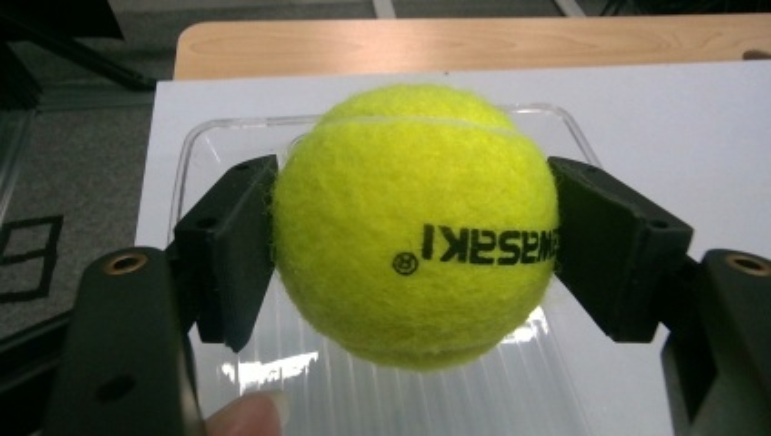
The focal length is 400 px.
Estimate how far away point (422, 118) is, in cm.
8.4
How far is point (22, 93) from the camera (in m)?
1.026
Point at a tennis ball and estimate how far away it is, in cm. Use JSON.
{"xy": [415, 222], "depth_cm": 7.9}
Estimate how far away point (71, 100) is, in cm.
108.5
